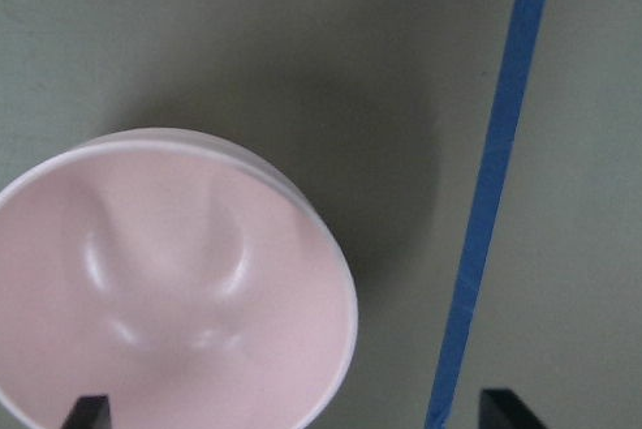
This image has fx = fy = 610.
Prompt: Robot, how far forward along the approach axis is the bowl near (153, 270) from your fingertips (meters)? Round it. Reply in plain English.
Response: In the pointing direction, the distance still to close between the jaws and the bowl near (153, 270) is 0.08 m.

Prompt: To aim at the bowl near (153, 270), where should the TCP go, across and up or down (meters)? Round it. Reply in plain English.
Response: Lining up the fingers on the bowl near (153, 270) means moving them 0.05 m left and 0.02 m up.

